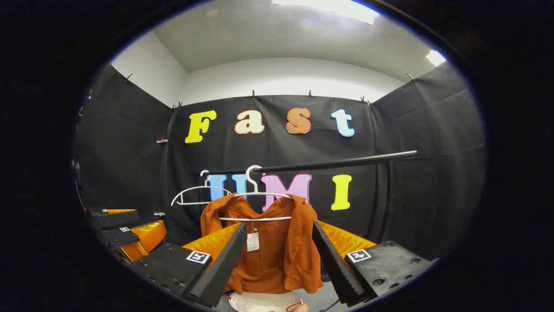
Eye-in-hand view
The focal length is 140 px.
> Estimate the camera's range to point (x=330, y=59).
Its depth is about 158.5 cm.
> Estimate the camera's range to the orange shirt @ (x=277, y=248).
Its depth is about 38.2 cm.
> Estimate the camera's range to the paper tag @ (x=253, y=241).
Its depth is about 38.2 cm.
> Estimate the camera's range to point (x=311, y=119).
Its depth is about 106.8 cm.
> Estimate the camera's range to the rail @ (x=338, y=163).
Its depth is about 26.8 cm.
> Estimate the camera's range to point (x=181, y=138).
Its depth is about 94.3 cm.
